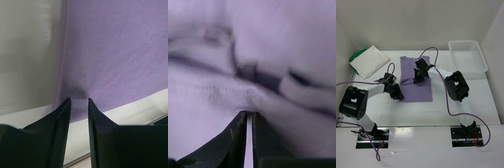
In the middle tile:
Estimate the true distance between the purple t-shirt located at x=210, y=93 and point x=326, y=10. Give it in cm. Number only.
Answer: 8
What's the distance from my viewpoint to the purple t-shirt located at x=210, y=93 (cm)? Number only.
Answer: 15
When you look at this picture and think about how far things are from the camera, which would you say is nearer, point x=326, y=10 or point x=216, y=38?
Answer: point x=326, y=10
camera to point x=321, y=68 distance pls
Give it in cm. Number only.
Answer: 12
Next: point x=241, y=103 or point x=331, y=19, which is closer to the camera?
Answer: point x=331, y=19
